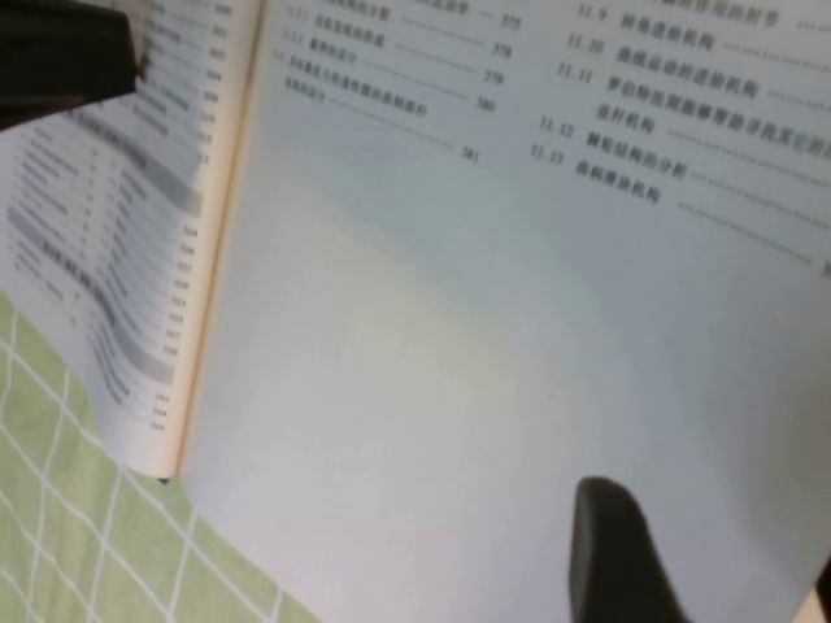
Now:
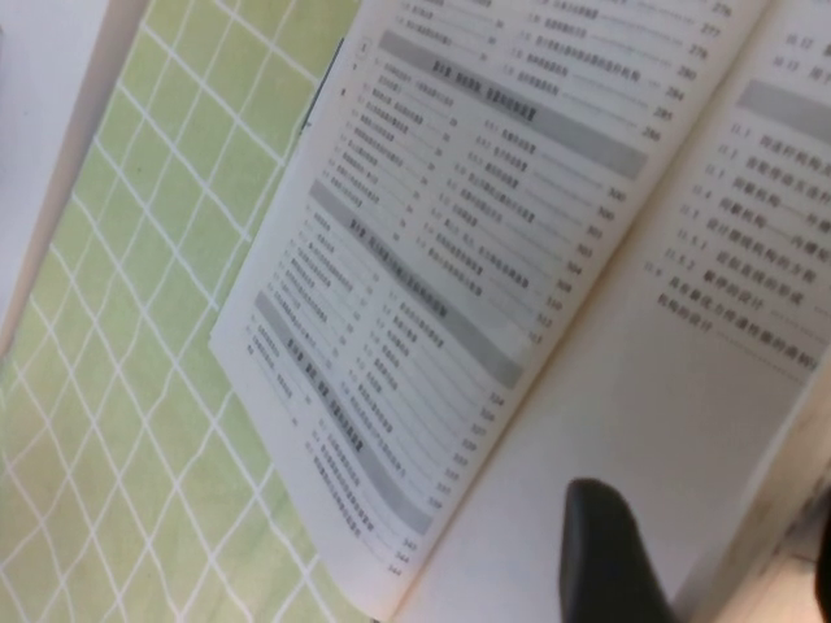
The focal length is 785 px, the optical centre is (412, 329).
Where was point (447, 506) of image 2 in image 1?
[184, 350]
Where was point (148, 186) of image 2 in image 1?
out of view
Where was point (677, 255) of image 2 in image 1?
[290, 32]
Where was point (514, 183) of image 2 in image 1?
[162, 9]
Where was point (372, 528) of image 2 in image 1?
[128, 393]
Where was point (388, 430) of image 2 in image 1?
[125, 296]
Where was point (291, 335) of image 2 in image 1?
[44, 238]
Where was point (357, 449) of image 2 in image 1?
[112, 325]
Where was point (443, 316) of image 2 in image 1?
[144, 167]
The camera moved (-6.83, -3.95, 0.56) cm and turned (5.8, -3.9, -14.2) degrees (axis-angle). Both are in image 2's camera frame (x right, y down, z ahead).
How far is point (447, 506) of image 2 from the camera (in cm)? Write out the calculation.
Match in image 1: (184, 350)
Lens distortion: small
With the camera's turn undone = (184, 350) rotated by (-5.8, 3.9, 14.2) degrees = (232, 379)
Shift in x = 232 − 447 = -215 px
Pixels from centre = 232 − 412 = -180 px
Depth = (focal length × move right − pixels from centre × move ahead) / shift = (785 × (-6.83) − (-180) × 0.56) / (-215) = (-5361.55 − (-100.8)) / (-215) = -5260.75 / (-215) = 24.5 cm
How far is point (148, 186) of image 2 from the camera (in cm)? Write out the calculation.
Match in image 1: out of view, so can't triangulate
Depth ≈ 45.3 cm
